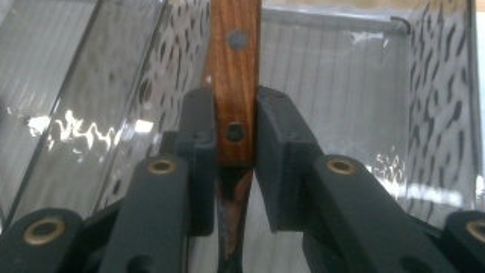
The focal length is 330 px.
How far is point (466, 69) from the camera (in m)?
0.15
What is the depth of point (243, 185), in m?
0.09
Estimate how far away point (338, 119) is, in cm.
22.1
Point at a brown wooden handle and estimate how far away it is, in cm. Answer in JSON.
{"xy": [228, 47], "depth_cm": 8.2}
